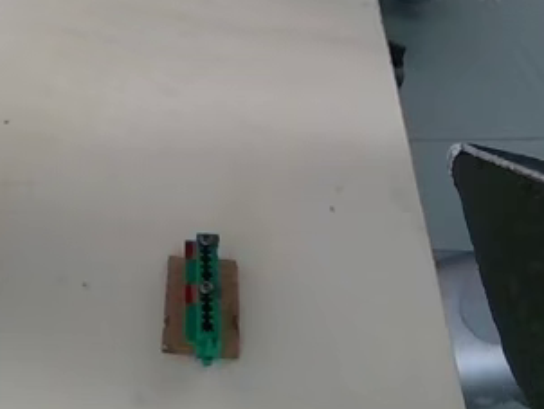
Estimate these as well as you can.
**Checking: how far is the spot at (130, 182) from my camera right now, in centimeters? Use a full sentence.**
Measured from the camera, the spot at (130, 182) is 30.3 cm away.

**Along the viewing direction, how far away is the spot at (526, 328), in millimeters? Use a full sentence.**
In camera coordinates, the spot at (526, 328) has a depth of 91 mm.

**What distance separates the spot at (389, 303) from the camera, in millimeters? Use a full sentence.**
In camera coordinates, the spot at (389, 303) has a depth of 289 mm.

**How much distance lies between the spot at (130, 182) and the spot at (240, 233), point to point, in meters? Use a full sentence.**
The actual distance between the spot at (130, 182) and the spot at (240, 233) is close to 0.052 m.

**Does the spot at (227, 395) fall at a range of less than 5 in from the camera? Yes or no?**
no

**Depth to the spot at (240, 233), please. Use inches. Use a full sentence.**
Seen from the camera, the spot at (240, 233) lies at a depth of 11.7 in.

